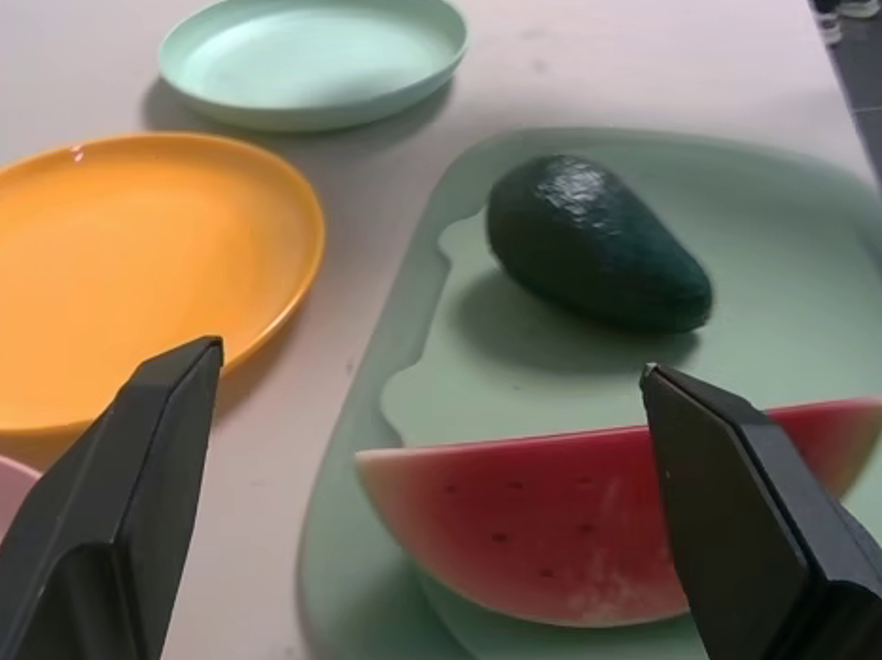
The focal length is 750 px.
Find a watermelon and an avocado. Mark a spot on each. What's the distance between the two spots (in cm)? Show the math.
Watermelon: at (542, 528), depth ≈ 16.6 cm
Avocado: at (574, 235), depth ≈ 24.1 cm
Offset in the image plane ≈ 8.0 cm
Depth offset = 24.1 - 16.6 = 7.5 cm
Straight-line distance = √(offset in the image plane² + depth offset²) = √(8.0² + 7.5²) = 11.0 cm
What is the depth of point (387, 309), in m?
0.284
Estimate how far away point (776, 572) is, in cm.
8.3
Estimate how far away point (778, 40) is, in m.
0.442
